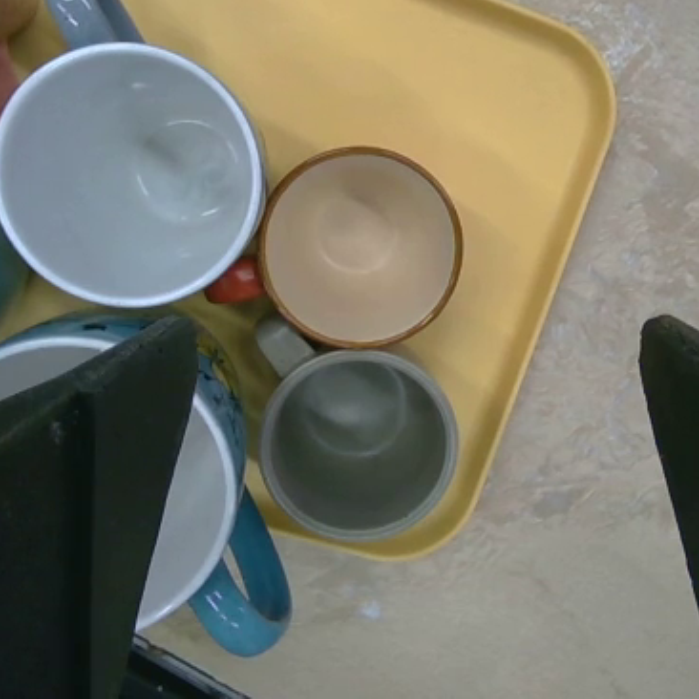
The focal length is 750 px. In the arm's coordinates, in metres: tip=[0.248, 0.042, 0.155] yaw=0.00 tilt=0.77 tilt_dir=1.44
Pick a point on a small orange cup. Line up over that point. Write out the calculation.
Small orange cup: at (361, 249)
Going straight down, the gripper lands at: (376, 246)
Error right in the picture ≈ -0.005 m
Error up in the picture ≈ -0.001 m
Picture right, in the arm's axes = (cos(yaw), sin(yaw)) = (cos(0.00), sin(0.00)) = (1.000, 0.000)
Picture up, in the arm's axes = (-sin(yaw), cos(yaw)) = (0.000, 1.000)
Move = error right × picture right + error up × picture up = -0.005 × (1.000, 0.000) + (-0.001) × (0.000, 1.000) = (-0.005, -0.001) m
Target = tip + move = (0.248, 0.042) + (-0.005, -0.001) = (0.243, 0.041) m
Length of the move = √((-0.005)² + (-0.001)²) = 0.005 m
Already lined up (within 0.02 m)? 0.005 < 0.02, so yes
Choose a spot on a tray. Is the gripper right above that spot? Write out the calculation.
Tray: at (526, 69)
Going straight down, the gripper lands at: (376, 246)
Error right in the picture ≈ 0.059 m
Error up in the picture ≈ 0.066 m
Picture right, in the arm's axes = (cos(yaw), sin(yaw)) = (cos(0.00), sin(0.00)) = (1.000, 0.000)
Picture up, in the arm's axes = (-sin(yaw), cos(yaw)) = (0.000, 1.000)
Move = error right × picture right + error up × picture up = 0.059 × (1.000, 0.000) + 0.066 × (0.000, 1.000) = (0.059, 0.066) m
Target = tip + move = (0.248, 0.042) + (0.059, 0.066) = (0.307, 0.108) m
Length of the move = √(0.059² + 0.066²) = 0.089 m
Lined up (within 0.02 m)? 0.089 ≥ 0.02, so no
